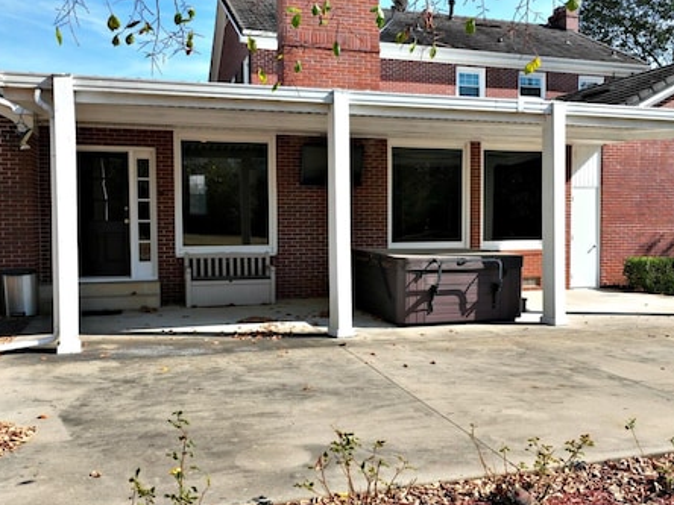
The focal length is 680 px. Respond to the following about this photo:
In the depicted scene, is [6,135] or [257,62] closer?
[6,135]

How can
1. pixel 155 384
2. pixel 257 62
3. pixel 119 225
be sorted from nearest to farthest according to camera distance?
pixel 155 384
pixel 119 225
pixel 257 62

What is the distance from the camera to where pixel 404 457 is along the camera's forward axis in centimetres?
419

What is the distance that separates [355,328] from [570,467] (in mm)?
5346

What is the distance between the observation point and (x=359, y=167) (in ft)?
39.5

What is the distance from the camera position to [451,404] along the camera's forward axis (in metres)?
5.40

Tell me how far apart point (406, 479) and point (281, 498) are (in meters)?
0.71

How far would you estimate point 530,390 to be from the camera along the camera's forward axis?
5800 mm

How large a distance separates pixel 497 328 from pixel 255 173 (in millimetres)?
5096

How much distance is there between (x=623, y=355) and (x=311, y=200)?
6267mm

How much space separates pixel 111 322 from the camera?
976cm

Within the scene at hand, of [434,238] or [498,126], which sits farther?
[434,238]

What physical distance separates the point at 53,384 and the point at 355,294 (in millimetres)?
5710

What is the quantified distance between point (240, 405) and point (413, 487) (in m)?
2.11

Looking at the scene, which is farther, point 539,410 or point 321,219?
point 321,219

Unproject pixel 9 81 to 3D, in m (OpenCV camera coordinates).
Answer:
(-3.40, -1.79, 7.30)

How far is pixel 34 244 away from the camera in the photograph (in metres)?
10.3

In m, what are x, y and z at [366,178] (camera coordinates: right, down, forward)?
(0.54, -1.34, 12.19)

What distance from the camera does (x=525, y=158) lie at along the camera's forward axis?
13.3 meters

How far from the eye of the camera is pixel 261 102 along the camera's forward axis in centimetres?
807

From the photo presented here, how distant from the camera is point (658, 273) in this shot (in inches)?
517

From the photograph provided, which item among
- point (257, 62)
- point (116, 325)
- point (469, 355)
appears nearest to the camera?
point (469, 355)

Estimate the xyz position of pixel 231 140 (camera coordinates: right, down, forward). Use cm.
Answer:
(-178, -190, 1161)
